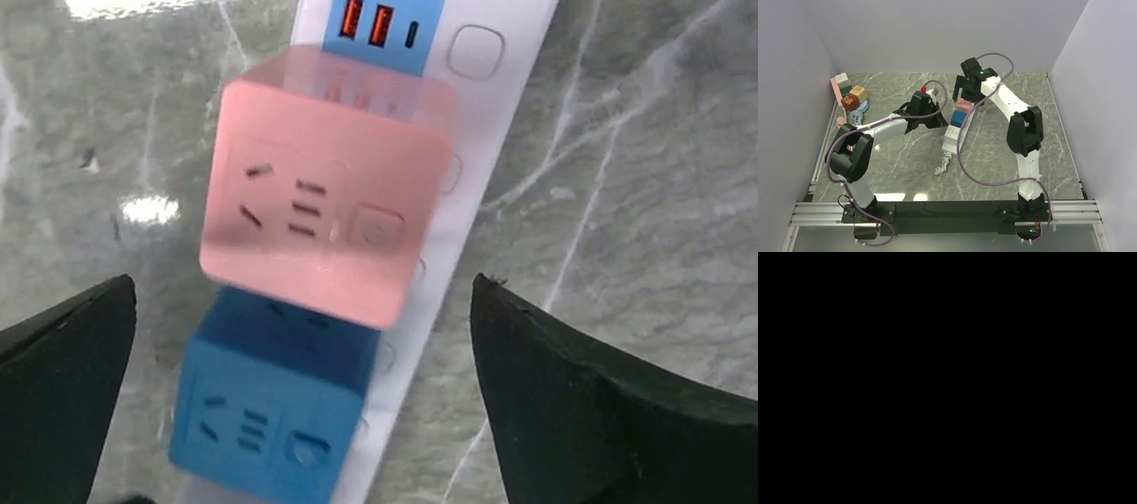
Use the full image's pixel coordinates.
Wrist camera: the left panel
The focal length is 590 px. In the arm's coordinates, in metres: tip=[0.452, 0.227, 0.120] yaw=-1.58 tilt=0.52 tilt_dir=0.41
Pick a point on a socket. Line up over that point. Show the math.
Socket: pixel (496, 6)
Going straight down, the gripper lands at: (311, 269)
Offset right in the picture: about 0.044 m
Offset up in the picture: about 0.065 m
Picture right, in the arm's axes = (cos(yaw), sin(yaw)) = (cos(-1.58), sin(-1.58)) = (-0.009, -1.000)
Picture up, in the arm's axes = (-sin(yaw), cos(yaw)) = (1.000, -0.009)
Move = offset right * picture right + offset up * picture up = 0.044 * (-0.009, -1.000) + 0.065 * (1.000, -0.009) = (0.065, -0.045) m
Goal = tip + move = (0.452, 0.227) + (0.065, -0.045) = (0.517, 0.182) m
Length of the move = sqrt(0.065^2 + (-0.045)^2) = 0.079 m
Lined up before the move (within 0.02 m)? 0.079 >= 0.02, so no
